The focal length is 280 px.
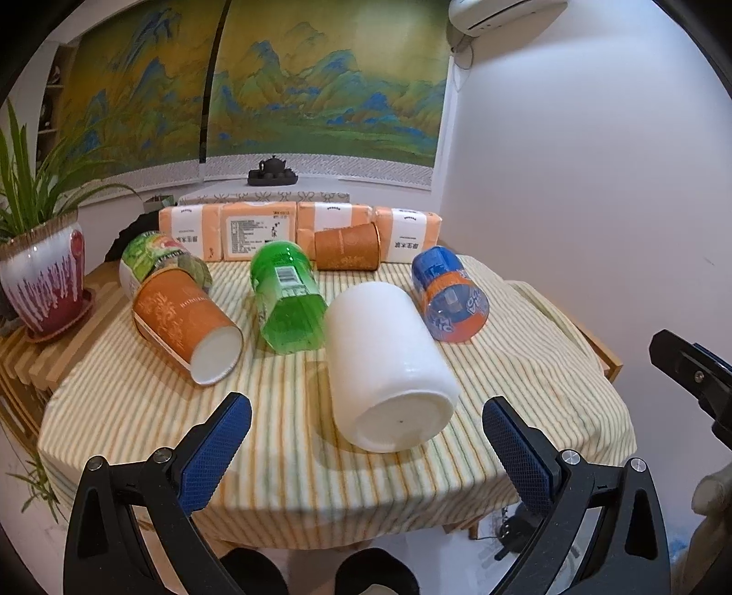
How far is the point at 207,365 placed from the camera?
17.3cm

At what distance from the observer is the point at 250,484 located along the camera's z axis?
0.129 m

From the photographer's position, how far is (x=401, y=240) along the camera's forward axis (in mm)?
425

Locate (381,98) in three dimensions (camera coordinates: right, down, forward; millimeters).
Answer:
(87, -1294, 1355)

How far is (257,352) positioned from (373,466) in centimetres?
13.7

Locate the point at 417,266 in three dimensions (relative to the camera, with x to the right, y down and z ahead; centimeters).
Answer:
(5.9, -5.4, 32.8)

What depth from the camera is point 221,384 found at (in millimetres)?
191

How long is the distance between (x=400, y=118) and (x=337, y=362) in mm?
1787

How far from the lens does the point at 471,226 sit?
4.720 ft

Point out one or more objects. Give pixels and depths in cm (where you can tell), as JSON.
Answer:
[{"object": "potted plant", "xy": [41, 274]}, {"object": "striped tablecloth", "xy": [274, 434], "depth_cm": 16.3}, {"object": "green patterned cup", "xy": [151, 256], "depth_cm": 19.5}, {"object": "white cup", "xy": [389, 366], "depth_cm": 13.5}, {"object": "orange paper cup", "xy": [182, 320], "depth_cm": 16.3}]

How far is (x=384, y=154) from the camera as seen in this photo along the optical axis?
1.561 metres

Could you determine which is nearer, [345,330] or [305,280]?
[345,330]

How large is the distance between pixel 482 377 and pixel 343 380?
0.484ft

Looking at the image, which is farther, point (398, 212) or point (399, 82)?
point (399, 82)

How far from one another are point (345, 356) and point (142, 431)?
0.155 m

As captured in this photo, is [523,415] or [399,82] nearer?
[523,415]

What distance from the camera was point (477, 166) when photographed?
4.311 feet

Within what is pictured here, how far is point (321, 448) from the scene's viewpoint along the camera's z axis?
0.160m
